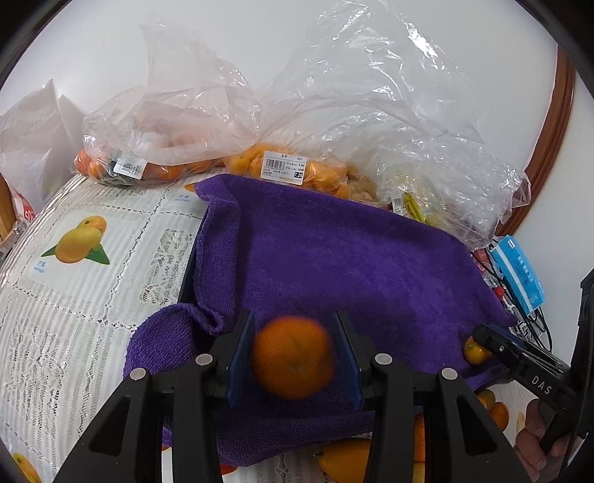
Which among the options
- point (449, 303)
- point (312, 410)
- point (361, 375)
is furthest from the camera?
point (449, 303)

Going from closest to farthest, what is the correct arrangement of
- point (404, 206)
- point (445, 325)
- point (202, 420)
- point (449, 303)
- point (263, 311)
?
point (202, 420) → point (263, 311) → point (445, 325) → point (449, 303) → point (404, 206)

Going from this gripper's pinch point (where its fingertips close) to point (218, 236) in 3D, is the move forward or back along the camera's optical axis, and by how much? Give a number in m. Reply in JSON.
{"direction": "forward", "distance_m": 0.024}

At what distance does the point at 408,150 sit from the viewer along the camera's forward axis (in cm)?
22.6

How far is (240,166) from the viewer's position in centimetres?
27.1

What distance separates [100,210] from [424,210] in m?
0.390

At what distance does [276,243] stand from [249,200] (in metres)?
0.049

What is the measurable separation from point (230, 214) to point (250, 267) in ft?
0.144

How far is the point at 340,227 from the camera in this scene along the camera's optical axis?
0.794ft

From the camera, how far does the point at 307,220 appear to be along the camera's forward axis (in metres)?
0.230

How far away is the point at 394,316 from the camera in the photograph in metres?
0.182

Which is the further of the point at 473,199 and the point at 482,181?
the point at 473,199

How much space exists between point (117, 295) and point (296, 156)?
0.806 ft

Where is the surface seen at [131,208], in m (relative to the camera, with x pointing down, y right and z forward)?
(-0.050, -0.164, 0.187)

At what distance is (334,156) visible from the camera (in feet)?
0.848

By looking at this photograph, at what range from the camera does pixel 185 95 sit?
14.4cm

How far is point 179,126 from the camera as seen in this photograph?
166 mm

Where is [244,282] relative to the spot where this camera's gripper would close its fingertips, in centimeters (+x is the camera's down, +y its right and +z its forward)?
(-1.7, -3.5, 3.4)

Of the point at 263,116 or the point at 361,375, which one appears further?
the point at 263,116

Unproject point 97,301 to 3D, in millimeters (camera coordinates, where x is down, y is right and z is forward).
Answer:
(31, -140, 118)

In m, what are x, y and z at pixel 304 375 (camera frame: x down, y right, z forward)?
(0.049, 0.005, 0.086)

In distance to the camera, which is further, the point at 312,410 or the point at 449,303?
the point at 449,303

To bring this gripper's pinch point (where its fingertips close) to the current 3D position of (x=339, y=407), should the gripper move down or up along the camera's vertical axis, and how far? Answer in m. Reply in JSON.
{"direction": "down", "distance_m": 0.058}

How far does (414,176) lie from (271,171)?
0.181 metres

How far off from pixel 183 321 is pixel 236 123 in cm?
15.6

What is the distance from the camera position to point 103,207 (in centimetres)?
17.7

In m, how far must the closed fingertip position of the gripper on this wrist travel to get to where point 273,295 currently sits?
0.039
